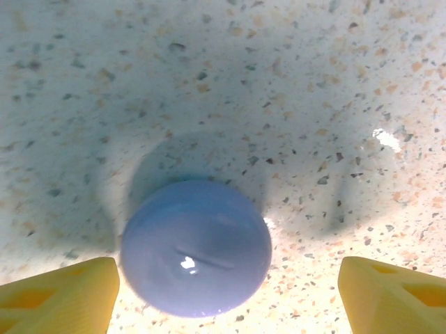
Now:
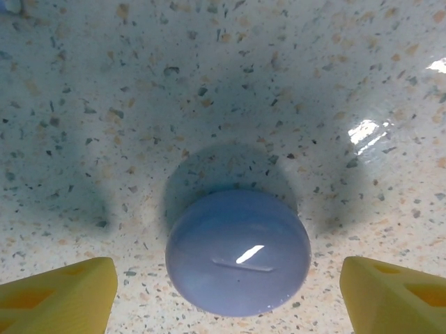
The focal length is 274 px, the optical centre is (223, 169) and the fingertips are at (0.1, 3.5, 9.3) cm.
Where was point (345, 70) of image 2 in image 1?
[335, 91]
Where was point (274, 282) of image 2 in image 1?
[231, 281]
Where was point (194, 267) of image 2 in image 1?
[152, 252]
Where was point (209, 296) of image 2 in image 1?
[160, 287]
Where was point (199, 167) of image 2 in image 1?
[179, 152]
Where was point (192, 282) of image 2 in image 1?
[145, 271]
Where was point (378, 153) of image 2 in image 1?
[347, 176]
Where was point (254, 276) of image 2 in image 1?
[212, 271]
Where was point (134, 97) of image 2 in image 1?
[131, 63]
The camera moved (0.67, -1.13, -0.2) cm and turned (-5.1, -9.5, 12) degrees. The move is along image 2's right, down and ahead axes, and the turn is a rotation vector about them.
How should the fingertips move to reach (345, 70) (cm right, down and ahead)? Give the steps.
Match in image 1: (335, 91)
Lens distortion: small
Corrected for the turn = (335, 91) rotated by (5.1, 9.5, -12) degrees = (373, 26)
Parallax in y = 26 - 70 = -44 px
Pixels from centre = 26 - 169 = -143 px
Depth = (focal length * move down - pixels from centre * move ahead) / parallax = (274 * (-1.13) - (-143) * (-0.2)) / (-44) = (-309.62 - 28.6) / (-44) = -338.22 / (-44) = 7.7 cm
Right of the camera = (x - centre x) * depth / focal length = (345 - 223) * 7.7 / 274 = 3.4 cm
Down from the camera = (y - centre y) * depth / focal length = (70 - 169) * 7.7 / 274 = -2.8 cm
Offset = (right, down, depth) - fingertips = (3.4, -2.8, 7.7) - (0.1, 3.5, 9.3) = (3.3, -6.3, -1.6) cm
Between the fingers? no
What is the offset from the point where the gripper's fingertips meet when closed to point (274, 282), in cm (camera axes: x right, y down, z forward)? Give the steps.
Match in image 1: (231, 281)
Lens distortion: small
Corrected for the turn = (231, 281) rotated by (5.1, 9.5, -12) degrees = (297, 247)
Parallax in y = 247 - 282 = -35 px
Pixels from centre = 247 - 169 = 78 px
Depth = (focal length * move down - pixels from centre * move ahead) / parallax = (274 * (-1.13) - 78 * (-0.2)) / (-35) = (-309.62 - (-15.6)) / (-35) = -294.02 / (-35) = 8.4 cm
Right of the camera = (x - centre x) * depth / focal length = (274 - 223) * 8.4 / 274 = 1.6 cm
Down from the camera = (y - centre y) * depth / focal length = (282 - 169) * 8.4 / 274 = 3.5 cm
Offset = (right, down, depth) - fingertips = (1.6, 3.5, 8.4) - (0.1, 3.5, 9.3) = (1.5, 0.0, -0.9) cm
Between the fingers? yes
